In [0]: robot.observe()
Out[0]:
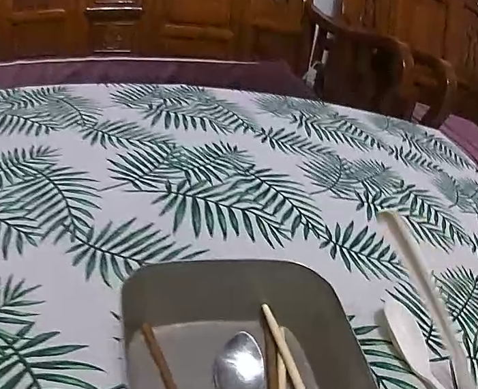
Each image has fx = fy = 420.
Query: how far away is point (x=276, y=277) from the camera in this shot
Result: 252 mm
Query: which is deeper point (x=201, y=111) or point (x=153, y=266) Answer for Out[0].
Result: Point (x=201, y=111)
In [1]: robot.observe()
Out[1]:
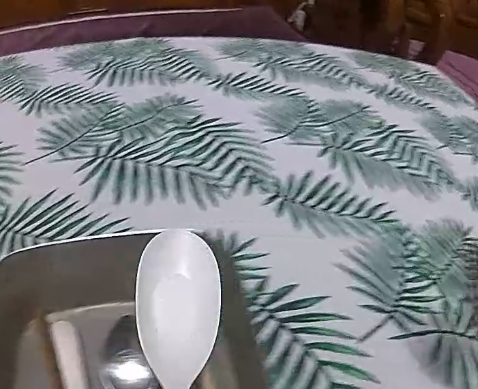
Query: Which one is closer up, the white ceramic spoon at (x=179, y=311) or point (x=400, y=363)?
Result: The white ceramic spoon at (x=179, y=311)
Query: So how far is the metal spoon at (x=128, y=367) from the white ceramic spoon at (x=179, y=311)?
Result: 64 mm
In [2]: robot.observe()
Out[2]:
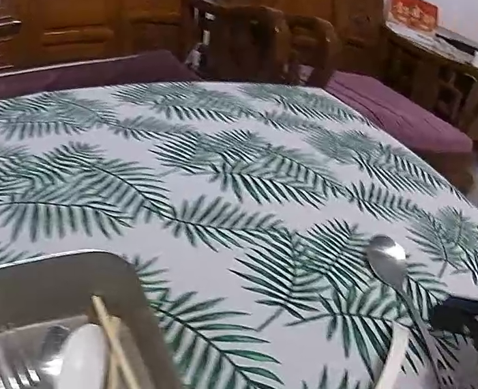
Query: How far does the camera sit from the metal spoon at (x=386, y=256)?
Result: 349 mm
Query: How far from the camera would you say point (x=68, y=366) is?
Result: 201 mm
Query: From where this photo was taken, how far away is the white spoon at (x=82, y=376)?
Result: 198 mm
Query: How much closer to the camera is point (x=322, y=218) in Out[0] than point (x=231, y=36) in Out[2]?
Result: 594 mm
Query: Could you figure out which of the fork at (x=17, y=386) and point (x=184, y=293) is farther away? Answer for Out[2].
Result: Point (x=184, y=293)
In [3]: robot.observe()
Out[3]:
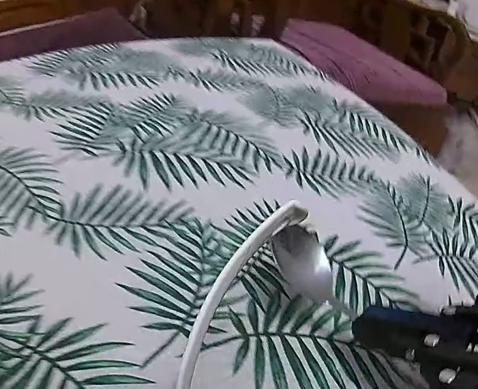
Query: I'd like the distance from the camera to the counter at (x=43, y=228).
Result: 278 mm
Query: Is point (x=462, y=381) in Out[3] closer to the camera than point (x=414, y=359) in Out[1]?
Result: Yes
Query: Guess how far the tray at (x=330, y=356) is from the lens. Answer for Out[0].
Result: 229 mm
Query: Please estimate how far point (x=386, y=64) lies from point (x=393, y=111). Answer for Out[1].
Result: 196 mm
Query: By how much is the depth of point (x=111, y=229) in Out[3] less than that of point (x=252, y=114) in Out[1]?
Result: 138 mm
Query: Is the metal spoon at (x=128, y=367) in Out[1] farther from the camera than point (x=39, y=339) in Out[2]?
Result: No
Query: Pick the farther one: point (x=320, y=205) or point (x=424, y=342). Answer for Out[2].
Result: Point (x=320, y=205)
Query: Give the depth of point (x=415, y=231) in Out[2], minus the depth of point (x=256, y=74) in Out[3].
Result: -136 mm
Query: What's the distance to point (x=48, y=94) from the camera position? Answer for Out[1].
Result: 427 mm
